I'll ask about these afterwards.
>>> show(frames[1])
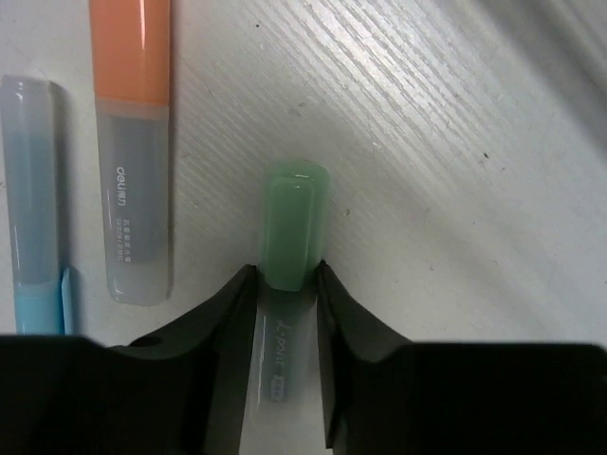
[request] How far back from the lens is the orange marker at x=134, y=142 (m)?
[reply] 0.123 m
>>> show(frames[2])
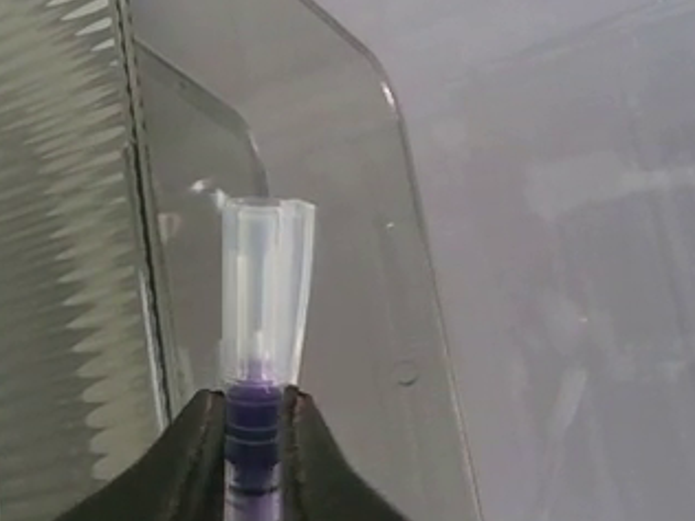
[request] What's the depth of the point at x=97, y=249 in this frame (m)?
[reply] 0.178 m
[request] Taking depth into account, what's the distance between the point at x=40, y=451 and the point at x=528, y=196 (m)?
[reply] 0.255 m
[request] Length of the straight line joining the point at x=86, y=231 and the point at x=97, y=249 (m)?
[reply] 0.005 m
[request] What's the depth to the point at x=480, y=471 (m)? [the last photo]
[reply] 0.357 m
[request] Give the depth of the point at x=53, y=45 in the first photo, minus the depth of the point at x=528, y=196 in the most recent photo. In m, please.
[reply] -0.245 m
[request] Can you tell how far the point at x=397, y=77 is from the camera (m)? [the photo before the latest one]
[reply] 0.127 m
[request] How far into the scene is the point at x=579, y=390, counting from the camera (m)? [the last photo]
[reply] 0.349 m
